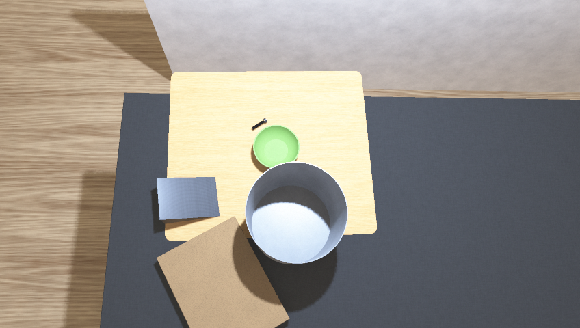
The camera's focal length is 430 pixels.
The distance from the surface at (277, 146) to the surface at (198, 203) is 231 mm.
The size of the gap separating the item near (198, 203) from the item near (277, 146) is 109 mm.
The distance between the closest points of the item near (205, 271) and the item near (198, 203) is 21 mm.
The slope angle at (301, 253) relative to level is 0 deg.
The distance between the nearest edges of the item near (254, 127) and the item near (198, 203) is 147 mm.
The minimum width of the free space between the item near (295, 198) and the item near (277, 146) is 32 mm.
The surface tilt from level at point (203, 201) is 24 deg.
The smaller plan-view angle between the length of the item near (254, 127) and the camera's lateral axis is 36 deg.
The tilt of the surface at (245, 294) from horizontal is 0 deg.
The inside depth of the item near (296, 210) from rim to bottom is 158 mm.
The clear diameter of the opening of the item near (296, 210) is 199 mm.
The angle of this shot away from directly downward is 17 deg.
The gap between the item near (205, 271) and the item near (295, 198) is 13 mm.
